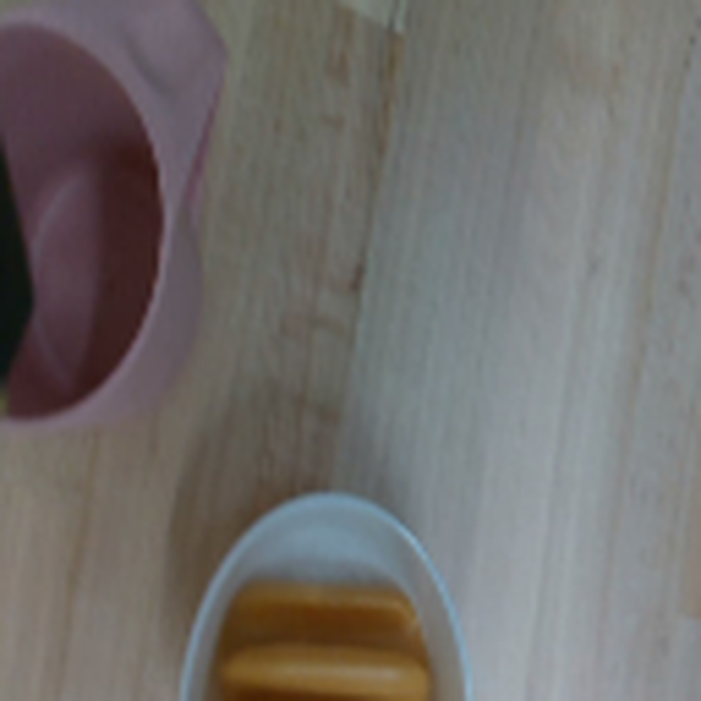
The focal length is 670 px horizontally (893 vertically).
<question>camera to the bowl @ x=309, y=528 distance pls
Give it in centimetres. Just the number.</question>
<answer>29.5</answer>
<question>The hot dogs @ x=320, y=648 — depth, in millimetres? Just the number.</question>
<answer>276</answer>
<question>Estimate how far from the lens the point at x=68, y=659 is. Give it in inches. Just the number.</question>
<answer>11.6</answer>
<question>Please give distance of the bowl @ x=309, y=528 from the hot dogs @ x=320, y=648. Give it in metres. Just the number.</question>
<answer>0.038</answer>
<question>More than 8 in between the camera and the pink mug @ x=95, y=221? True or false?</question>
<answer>True</answer>
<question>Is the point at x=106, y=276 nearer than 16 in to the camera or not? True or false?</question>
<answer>True</answer>
